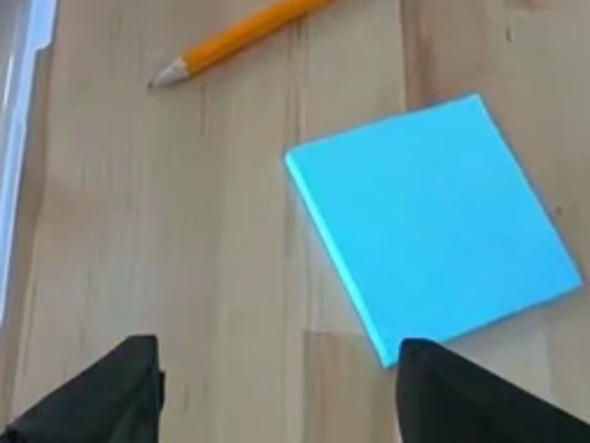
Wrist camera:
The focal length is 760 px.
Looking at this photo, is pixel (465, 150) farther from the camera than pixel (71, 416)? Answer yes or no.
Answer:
yes
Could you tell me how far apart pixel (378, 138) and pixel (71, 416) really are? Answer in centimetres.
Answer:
19.5 cm
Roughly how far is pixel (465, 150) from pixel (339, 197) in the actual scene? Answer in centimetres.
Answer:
5.0 cm
